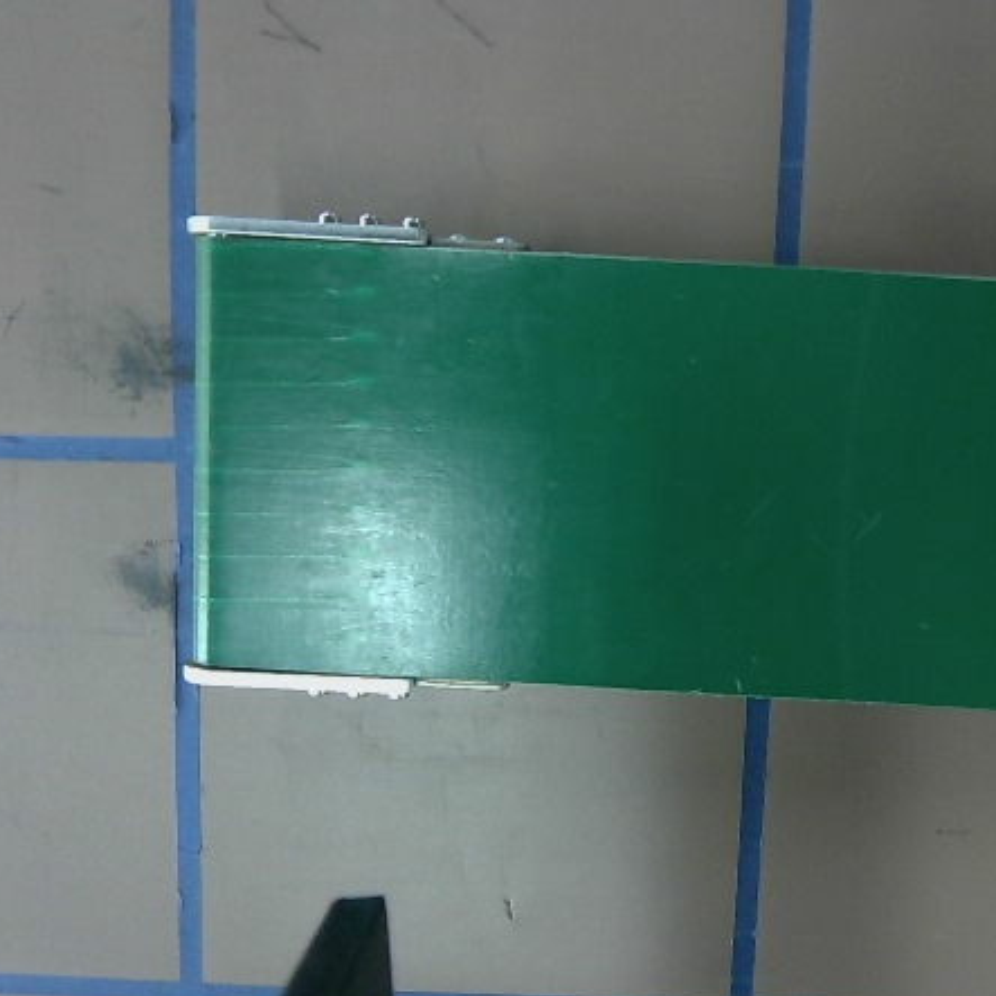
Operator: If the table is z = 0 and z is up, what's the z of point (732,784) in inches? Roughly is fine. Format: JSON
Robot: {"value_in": 0}
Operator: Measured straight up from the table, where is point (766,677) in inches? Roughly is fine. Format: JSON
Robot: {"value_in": 3}
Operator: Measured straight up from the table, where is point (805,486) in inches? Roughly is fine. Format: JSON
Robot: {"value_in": 3}
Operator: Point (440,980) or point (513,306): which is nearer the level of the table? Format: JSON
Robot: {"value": "point (440,980)"}
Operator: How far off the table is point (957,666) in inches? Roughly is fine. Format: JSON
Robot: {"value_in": 3}
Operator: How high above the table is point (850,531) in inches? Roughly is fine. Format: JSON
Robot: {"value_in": 3}
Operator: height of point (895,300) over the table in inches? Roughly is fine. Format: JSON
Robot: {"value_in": 3}
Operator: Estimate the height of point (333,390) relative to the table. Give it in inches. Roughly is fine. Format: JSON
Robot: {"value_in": 3}
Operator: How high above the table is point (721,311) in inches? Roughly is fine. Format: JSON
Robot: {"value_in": 3}
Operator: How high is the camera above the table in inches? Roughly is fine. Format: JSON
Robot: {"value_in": 17}
